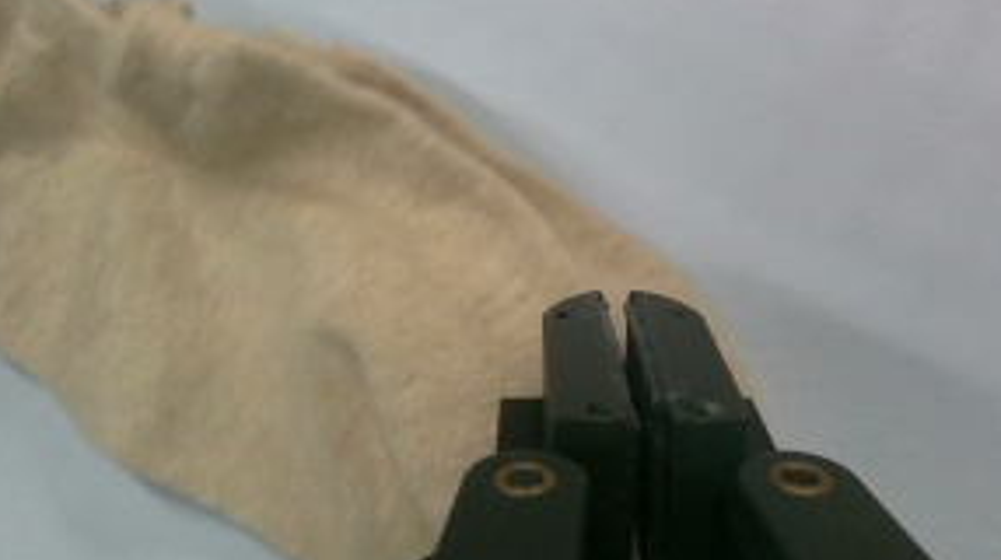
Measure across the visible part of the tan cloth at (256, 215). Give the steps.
Physical span ≈ 8.3 cm
Edges: (99, 442), (367, 57)
Span in pixels = √((367 − 99)² + (442 − 57)²) = 469 px
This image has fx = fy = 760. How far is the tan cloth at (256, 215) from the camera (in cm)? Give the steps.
Depth = focal length × physical span ÷ span in pixels = 760 × 8.3 ÷ 469 = 13.4 cm
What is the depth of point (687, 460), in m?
0.076
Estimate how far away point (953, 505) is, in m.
0.116
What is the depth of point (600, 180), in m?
0.144
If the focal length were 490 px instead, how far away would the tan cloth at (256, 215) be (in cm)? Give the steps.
Depth = focal length × physical span ÷ span in pixels = 490 × 8.3 ÷ 469 = 8.7 cm
